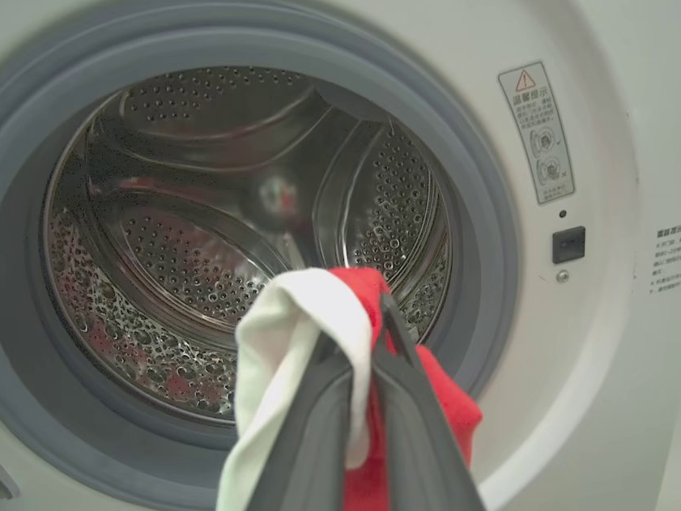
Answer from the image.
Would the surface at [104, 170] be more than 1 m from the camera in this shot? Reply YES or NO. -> NO
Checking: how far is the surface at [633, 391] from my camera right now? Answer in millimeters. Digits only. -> 251
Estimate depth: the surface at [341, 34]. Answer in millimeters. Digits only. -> 178
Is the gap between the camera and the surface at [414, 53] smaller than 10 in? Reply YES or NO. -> YES
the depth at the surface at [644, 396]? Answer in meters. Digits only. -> 0.256
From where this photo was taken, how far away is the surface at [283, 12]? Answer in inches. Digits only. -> 6.8
